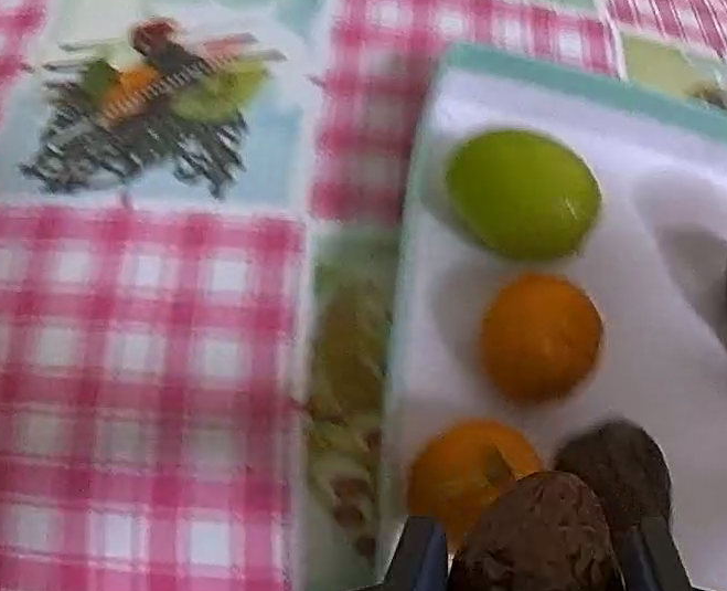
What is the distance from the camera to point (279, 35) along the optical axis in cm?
25.6

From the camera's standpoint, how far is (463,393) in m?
0.197

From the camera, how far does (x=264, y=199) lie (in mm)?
222

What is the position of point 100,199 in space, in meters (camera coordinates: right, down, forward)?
(-0.089, -0.033, 0.215)

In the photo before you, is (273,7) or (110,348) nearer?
(110,348)

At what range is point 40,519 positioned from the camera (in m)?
0.168

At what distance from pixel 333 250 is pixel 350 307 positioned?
0.021m

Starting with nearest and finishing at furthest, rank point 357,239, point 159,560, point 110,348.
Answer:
point 159,560 < point 110,348 < point 357,239

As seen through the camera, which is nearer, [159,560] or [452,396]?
[159,560]

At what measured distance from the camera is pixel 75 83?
23.5 centimetres

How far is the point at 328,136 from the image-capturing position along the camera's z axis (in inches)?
9.38

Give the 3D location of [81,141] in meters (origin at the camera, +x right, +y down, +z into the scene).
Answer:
(-0.103, -0.055, 0.224)

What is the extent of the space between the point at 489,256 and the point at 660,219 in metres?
0.076

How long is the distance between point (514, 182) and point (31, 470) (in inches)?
6.45

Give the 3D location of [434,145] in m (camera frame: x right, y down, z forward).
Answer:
(0.024, -0.054, 0.238)

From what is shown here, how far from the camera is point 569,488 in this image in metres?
0.119

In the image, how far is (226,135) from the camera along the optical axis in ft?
0.763

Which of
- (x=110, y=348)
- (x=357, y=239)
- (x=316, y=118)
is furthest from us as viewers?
(x=316, y=118)

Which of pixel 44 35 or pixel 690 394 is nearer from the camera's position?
pixel 690 394

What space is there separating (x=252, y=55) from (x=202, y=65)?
0.064 ft

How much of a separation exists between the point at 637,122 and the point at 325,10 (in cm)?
13.4

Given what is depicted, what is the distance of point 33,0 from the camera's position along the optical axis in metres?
0.250

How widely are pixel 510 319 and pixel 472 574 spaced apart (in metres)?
0.087
